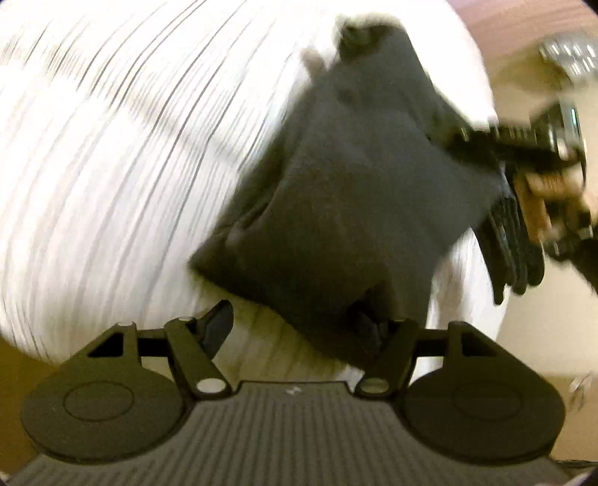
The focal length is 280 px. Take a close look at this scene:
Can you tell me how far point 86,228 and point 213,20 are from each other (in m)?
0.21

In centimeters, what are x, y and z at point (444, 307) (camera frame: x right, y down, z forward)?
(22.8, 8.8, 38.9)

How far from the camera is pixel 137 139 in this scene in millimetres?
154

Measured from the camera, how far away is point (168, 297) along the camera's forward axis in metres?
0.17

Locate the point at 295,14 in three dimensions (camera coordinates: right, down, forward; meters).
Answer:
(-0.004, -0.282, 0.245)

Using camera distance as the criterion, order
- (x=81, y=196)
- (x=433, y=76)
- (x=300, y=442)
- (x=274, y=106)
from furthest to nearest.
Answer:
1. (x=433, y=76)
2. (x=274, y=106)
3. (x=81, y=196)
4. (x=300, y=442)

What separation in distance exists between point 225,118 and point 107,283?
0.14 meters

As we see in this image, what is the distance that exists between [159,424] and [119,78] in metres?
0.22

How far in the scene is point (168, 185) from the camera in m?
0.17

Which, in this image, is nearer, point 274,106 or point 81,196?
point 81,196

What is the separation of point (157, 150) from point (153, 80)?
6.1cm

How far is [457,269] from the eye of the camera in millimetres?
417

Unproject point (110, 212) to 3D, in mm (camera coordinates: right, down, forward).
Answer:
(-119, -24, 146)

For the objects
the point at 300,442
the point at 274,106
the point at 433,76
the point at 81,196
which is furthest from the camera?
the point at 433,76

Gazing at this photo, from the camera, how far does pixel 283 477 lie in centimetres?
3.7

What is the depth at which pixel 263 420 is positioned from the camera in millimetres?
52

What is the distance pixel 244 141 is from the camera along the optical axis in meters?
0.20

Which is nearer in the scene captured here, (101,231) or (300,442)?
(300,442)

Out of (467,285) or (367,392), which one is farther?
(467,285)

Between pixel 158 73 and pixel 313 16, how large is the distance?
22.6cm

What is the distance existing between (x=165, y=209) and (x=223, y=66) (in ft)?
0.43

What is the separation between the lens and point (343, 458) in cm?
4.1

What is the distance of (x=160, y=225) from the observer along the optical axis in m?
0.17
